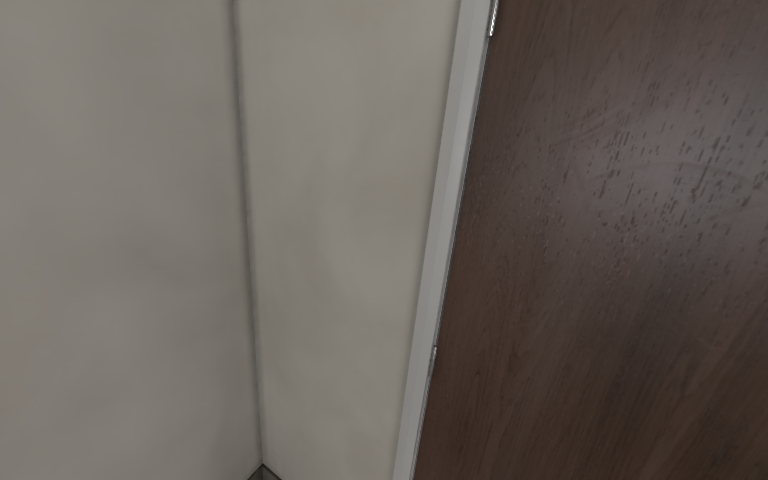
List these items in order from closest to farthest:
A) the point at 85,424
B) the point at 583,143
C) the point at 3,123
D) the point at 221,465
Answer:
the point at 583,143 → the point at 3,123 → the point at 85,424 → the point at 221,465

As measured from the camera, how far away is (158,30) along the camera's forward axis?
63.3 cm

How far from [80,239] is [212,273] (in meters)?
0.319

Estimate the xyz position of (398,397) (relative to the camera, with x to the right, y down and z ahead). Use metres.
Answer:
(0.041, 0.447, 0.780)

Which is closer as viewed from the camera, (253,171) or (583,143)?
(583,143)

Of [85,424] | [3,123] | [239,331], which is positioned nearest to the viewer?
[3,123]

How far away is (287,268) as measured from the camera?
892 mm

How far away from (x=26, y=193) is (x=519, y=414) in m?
1.096

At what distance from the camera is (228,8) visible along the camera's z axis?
29.43 inches

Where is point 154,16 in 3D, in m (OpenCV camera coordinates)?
(-0.520, -0.506, 0.622)

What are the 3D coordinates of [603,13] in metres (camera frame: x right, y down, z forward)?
(0.325, -0.336, 0.407)

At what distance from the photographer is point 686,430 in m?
0.471

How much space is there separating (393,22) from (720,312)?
2.465 feet

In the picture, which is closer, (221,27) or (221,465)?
(221,27)

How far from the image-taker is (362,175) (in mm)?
673

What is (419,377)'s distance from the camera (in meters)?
0.710

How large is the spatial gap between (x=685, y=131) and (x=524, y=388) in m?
0.533

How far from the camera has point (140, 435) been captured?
31.40 inches

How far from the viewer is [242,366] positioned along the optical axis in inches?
41.97

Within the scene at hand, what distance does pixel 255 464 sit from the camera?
1.259m

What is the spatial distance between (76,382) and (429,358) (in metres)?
0.840

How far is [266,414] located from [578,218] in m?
1.349
